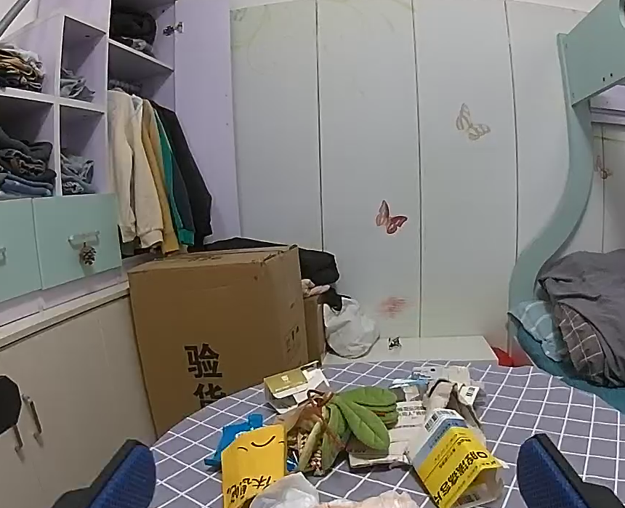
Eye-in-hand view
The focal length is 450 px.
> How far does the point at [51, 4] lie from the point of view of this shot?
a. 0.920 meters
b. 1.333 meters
b.
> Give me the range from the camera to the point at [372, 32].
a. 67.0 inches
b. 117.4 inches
a.
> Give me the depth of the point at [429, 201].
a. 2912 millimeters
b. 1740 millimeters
b.
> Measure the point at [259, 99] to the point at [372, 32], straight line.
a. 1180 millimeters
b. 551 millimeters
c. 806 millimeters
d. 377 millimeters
b.
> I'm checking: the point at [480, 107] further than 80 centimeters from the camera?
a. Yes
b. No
a.
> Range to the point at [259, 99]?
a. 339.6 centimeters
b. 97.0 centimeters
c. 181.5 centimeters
c.
